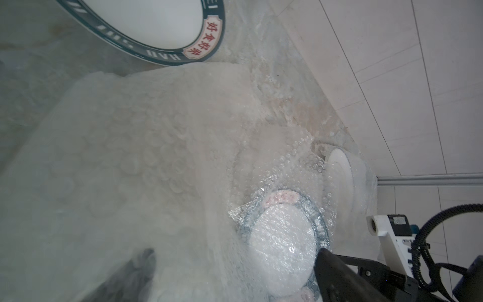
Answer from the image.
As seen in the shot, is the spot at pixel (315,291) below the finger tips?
yes

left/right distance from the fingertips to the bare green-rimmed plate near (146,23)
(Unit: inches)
3.9 to the left

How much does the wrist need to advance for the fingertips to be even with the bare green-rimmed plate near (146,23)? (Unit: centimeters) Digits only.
16.3

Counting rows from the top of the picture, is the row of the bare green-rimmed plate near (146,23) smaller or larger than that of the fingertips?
smaller

